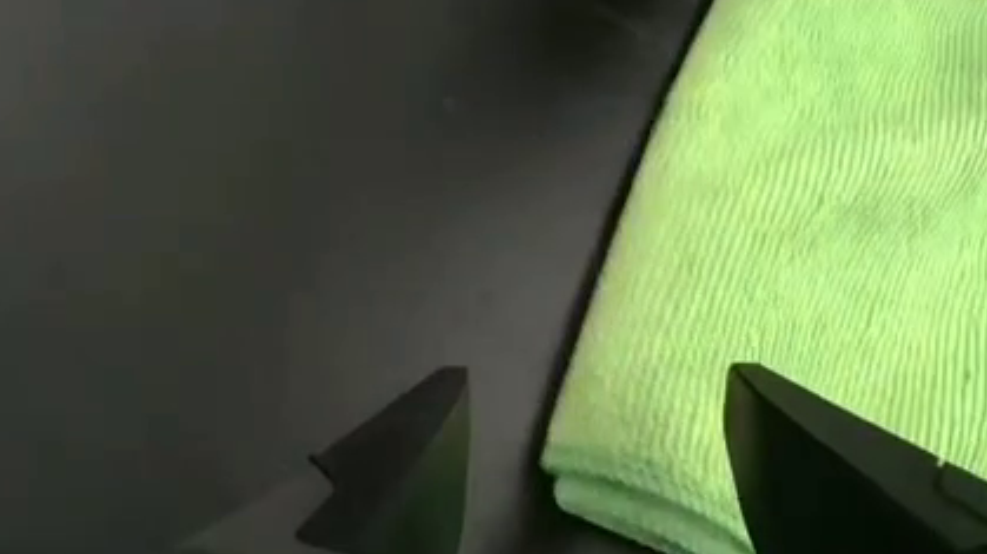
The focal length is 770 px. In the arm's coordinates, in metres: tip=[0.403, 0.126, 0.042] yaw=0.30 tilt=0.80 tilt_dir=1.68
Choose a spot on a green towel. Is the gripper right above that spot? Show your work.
Green towel: at (933, 225)
Where the gripper would land: (536, 448)
Offset right in the picture ≈ 0.091 m
Offset up in the picture ≈ 0.051 m
Picture right, in the arm's axes = (cos(yaw), sin(yaw)) = (cos(0.30), sin(0.30)) = (0.955, 0.296)
Picture up, in the arm's axes = (-sin(yaw), cos(yaw)) = (-0.296, 0.955)
Move = offset right × picture right + offset up × picture up = 0.091 × (0.955, 0.296) + 0.051 × (-0.296, 0.955) = (0.072, 0.076) m
Goal = tip + move = (0.403, 0.126) + (0.072, 0.076) = (0.475, 0.202) m
Distance to move = √(0.072² + 0.076²) = 0.105 m
Lined up (within 0.02 m)? 0.105 ≥ 0.02, so no
